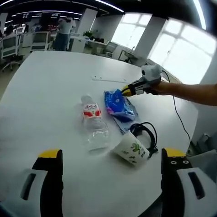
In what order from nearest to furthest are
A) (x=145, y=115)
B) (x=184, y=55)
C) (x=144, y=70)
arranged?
1. (x=144, y=70)
2. (x=145, y=115)
3. (x=184, y=55)

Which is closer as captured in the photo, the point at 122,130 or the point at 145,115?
the point at 122,130

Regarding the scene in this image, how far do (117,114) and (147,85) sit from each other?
0.178 meters

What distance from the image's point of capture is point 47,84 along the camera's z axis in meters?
0.343

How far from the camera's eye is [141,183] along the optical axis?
18.6cm

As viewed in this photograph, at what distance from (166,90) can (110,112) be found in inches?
9.97

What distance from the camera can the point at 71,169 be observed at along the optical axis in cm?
17.0

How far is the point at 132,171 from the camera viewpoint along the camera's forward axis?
20.9 cm

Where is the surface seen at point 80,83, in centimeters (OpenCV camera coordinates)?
(-13.2, -11.6, 42.9)

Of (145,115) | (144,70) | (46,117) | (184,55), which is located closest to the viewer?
(46,117)

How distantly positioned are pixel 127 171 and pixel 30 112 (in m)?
0.325

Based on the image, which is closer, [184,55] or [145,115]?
[145,115]

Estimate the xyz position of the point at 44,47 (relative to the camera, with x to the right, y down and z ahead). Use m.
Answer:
(-1.525, -1.439, 1.550)

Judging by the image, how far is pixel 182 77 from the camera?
6.118 ft

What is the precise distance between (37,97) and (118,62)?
39.25 inches

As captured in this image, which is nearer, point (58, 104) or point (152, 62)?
point (58, 104)

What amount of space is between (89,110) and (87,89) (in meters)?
0.196

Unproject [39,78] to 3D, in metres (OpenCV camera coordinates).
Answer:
(-0.324, -0.142, 0.354)

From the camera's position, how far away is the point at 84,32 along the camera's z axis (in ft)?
8.823

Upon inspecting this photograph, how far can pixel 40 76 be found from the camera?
0.362 m

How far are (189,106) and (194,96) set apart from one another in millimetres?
1111

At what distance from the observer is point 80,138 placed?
0.779 ft

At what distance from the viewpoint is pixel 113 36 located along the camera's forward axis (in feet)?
12.379
